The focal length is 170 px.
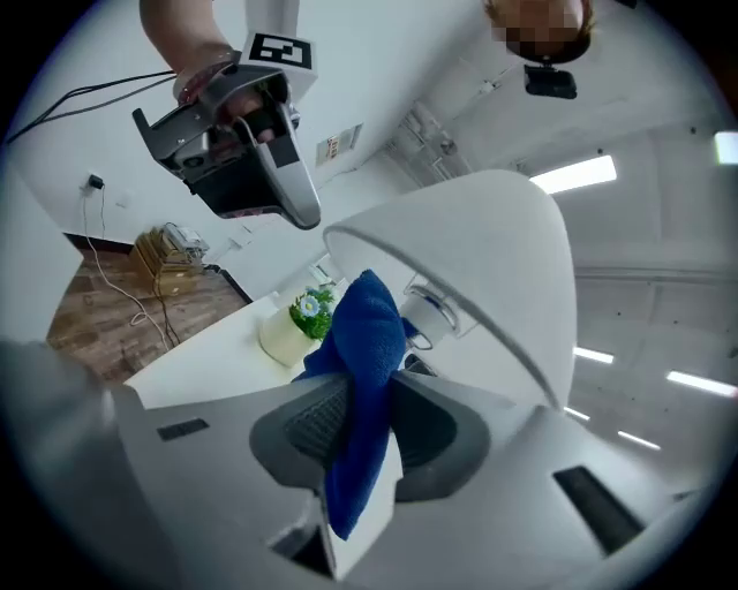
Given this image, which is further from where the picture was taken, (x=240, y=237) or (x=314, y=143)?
(x=240, y=237)

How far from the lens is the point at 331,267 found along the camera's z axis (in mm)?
2341

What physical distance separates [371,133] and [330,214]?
120.7 cm

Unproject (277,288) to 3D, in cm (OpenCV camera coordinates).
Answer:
(-122.4, -1.4, 213.6)

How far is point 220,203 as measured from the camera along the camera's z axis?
4.75 inches

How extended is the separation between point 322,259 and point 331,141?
1388mm

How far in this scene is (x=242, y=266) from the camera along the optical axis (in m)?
1.952

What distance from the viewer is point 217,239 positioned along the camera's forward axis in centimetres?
153.9

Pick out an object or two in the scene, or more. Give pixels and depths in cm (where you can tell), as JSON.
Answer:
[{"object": "shade", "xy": [486, 259]}, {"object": "blue cloth", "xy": [363, 369], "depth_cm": 8.9}]

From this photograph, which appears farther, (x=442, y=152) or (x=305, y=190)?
(x=442, y=152)

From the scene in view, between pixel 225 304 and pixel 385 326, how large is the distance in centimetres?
230.2

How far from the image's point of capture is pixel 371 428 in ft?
0.261

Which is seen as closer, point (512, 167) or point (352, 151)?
point (512, 167)

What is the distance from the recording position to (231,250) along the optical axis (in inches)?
73.99

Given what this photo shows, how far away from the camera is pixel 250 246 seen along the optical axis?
77.42 inches

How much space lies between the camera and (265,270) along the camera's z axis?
6.772 ft

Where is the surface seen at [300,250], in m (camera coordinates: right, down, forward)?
(-0.934, -0.521, 2.205)

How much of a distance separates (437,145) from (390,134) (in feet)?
2.354
